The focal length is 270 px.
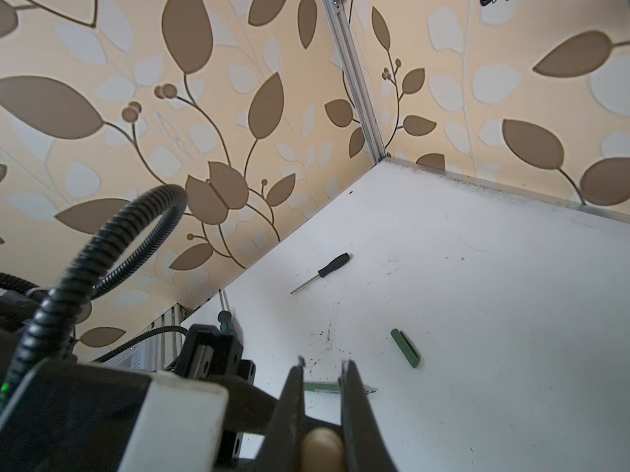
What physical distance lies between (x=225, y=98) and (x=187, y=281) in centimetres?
45.5

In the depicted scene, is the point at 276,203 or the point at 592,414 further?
the point at 276,203

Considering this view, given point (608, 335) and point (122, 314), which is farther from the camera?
point (122, 314)

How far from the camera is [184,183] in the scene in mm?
635

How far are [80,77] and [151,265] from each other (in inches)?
15.35

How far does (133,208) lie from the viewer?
0.319ft

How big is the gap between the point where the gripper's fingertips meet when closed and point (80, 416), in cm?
6.4

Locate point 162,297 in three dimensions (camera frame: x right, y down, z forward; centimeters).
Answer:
(-40.4, 15.1, 71.6)

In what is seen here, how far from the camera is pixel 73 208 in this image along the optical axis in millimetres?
558

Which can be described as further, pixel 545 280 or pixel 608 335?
pixel 545 280

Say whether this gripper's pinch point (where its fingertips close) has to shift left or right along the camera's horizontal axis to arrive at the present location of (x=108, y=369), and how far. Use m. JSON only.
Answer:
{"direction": "left", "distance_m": 0.055}

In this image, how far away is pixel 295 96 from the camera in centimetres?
68.2

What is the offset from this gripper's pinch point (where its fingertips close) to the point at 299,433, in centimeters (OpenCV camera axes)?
(-0.5, 0.2, -2.2)

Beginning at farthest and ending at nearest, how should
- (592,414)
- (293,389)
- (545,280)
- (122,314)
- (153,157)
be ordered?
(122,314), (153,157), (545,280), (592,414), (293,389)

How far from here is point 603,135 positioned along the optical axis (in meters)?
0.367

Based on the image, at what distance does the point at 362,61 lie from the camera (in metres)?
0.683

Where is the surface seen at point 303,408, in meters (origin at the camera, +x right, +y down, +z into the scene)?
(-0.003, 0.052, 0.087)

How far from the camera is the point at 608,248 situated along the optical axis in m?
0.365

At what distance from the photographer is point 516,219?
0.459 metres

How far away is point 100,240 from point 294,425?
8.2cm

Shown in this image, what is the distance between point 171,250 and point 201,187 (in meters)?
0.171

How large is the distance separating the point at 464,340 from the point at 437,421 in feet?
0.346

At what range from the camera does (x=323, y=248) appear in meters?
0.632

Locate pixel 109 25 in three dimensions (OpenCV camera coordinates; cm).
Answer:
(-37.7, -36.1, 48.2)

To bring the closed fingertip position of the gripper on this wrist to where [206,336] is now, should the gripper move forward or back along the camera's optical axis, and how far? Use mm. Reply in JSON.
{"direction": "forward", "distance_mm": 62}

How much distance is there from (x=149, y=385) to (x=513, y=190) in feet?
2.098

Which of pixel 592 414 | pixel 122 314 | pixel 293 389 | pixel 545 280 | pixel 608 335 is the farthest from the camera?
pixel 122 314
